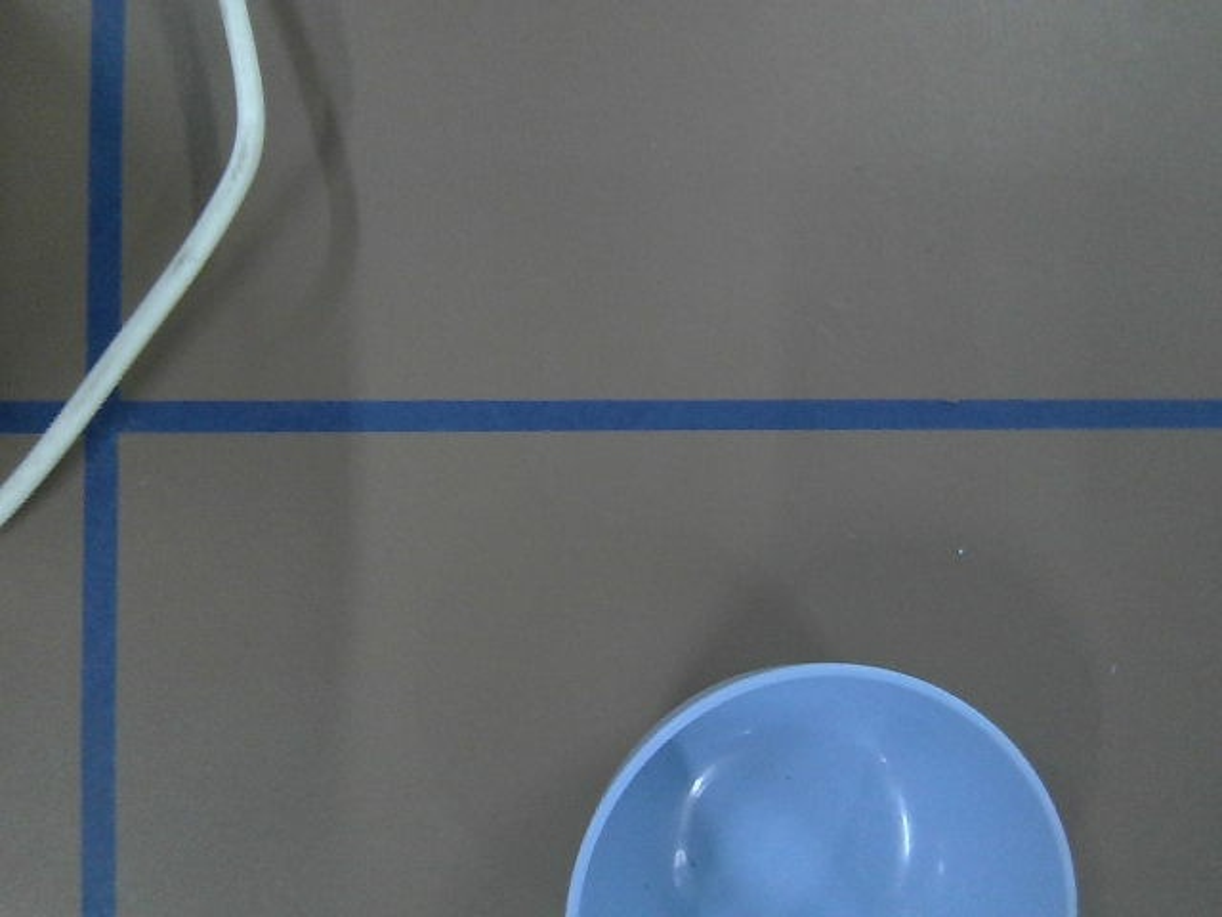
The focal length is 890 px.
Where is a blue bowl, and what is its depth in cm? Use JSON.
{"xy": [804, 791], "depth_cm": 28.0}
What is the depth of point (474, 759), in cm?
27.8
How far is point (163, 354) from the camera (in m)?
0.271
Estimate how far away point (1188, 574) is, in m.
0.304
